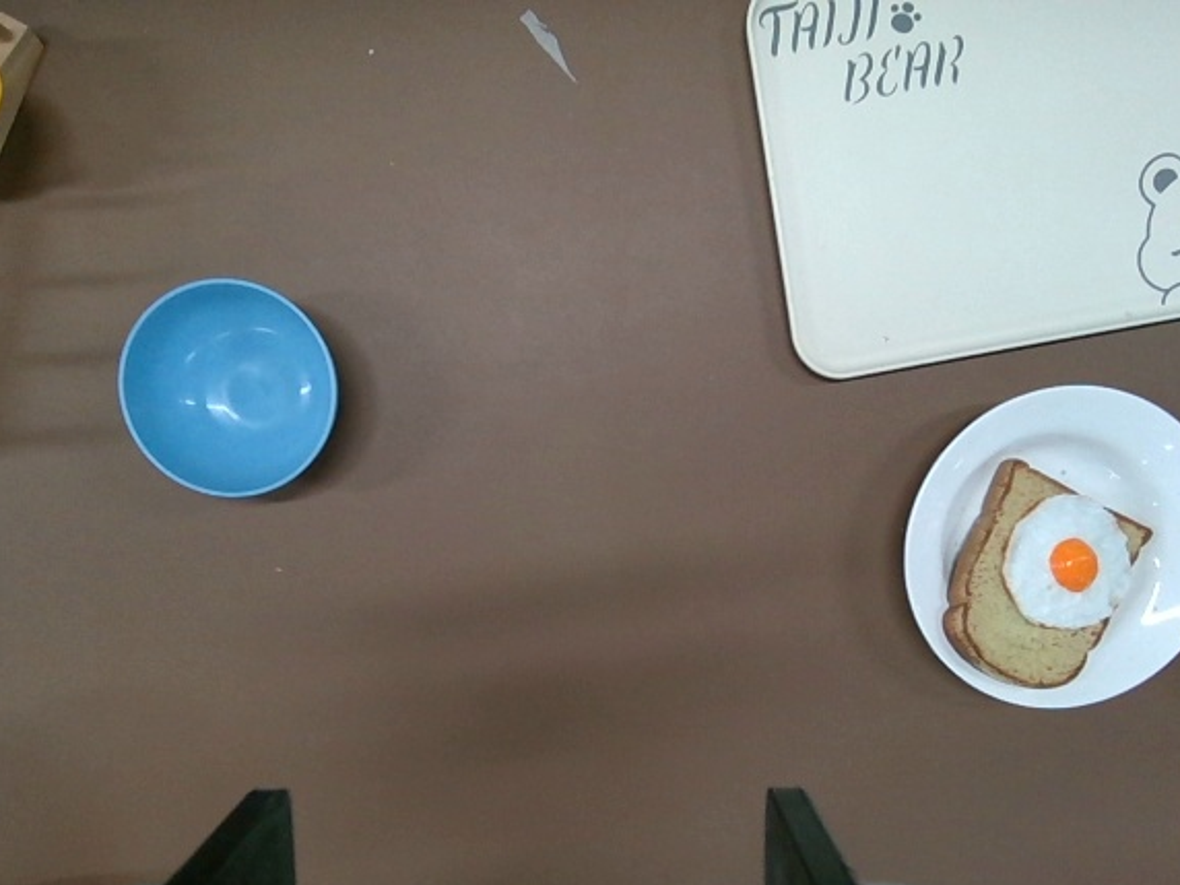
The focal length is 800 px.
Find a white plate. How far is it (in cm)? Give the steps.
Location: (1104, 442)
Endpoints: (1065, 386), (1065, 706)
Apparent size = 706 - 386 = 320 px
Actual size ~ 22.1 cm
Depth = focal length * actual size / apparent size = 800 * 22.1 / 320 = 55.2 cm
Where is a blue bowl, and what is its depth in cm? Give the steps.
Location: (225, 376)
Endpoints: (149, 308), (306, 466)
Apparent size = sqrt((306 - 149)**2 + (466 - 308)**2) = 223 px
Actual size ~ 13.4 cm
Depth = focal length * actual size / apparent size = 800 * 13.4 / 223 = 48.1 cm
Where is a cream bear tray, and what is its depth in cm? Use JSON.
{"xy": [999, 176], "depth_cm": 53.6}
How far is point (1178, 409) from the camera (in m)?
0.559
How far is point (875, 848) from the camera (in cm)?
59.2
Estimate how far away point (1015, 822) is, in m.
0.593
